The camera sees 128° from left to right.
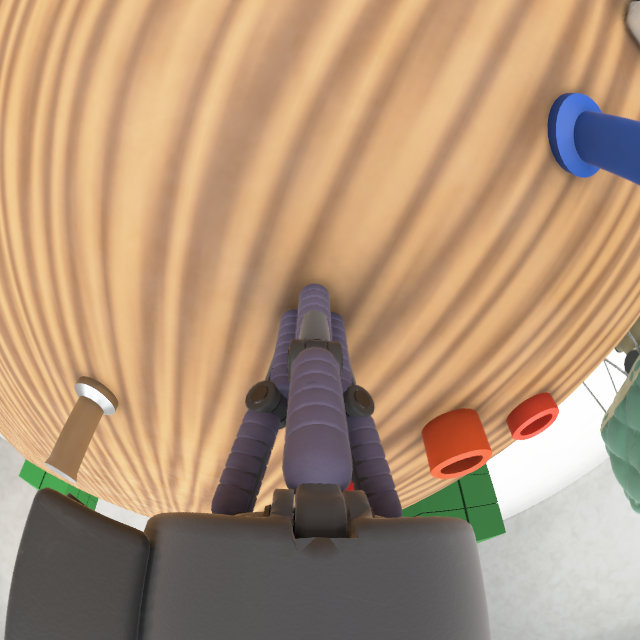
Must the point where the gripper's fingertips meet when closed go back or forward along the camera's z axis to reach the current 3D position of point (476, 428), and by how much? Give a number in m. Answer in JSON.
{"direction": "forward", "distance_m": 0.053}

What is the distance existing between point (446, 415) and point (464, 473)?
0.059 m

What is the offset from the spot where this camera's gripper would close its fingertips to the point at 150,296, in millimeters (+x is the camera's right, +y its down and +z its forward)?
(-86, -15, 2)

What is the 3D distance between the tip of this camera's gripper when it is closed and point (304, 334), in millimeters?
35

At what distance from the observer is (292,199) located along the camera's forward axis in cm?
10.5

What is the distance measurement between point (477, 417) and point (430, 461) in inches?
2.03

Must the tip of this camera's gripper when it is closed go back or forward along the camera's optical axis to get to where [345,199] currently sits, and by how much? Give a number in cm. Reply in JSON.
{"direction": "back", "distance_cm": 2.5}

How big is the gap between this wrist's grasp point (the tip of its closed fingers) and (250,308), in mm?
33

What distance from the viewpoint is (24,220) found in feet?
0.313

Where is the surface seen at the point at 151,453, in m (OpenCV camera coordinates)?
(-0.192, 0.152, 0.261)

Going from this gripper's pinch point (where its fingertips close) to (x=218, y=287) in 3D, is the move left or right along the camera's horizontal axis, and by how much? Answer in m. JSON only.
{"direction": "left", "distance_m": 0.045}

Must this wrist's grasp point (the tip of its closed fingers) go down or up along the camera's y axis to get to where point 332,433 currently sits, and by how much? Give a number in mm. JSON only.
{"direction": "down", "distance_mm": 19}

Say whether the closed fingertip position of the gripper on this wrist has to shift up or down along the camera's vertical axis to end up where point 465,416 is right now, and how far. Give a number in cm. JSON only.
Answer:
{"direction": "down", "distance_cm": 7.2}

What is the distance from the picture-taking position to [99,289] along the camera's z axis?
0.421ft

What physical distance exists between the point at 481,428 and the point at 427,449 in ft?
0.152

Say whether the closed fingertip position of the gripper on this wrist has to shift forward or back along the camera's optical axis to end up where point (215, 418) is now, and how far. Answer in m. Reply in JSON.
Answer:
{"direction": "forward", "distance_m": 0.072}

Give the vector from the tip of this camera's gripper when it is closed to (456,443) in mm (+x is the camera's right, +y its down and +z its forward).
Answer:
(103, 87, 47)

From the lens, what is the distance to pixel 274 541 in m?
0.030

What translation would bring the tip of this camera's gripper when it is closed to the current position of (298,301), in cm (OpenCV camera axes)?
(-0.7, -1.2, 0.5)

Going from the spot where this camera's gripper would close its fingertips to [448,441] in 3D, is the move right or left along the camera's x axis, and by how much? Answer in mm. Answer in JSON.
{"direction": "right", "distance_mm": 98}
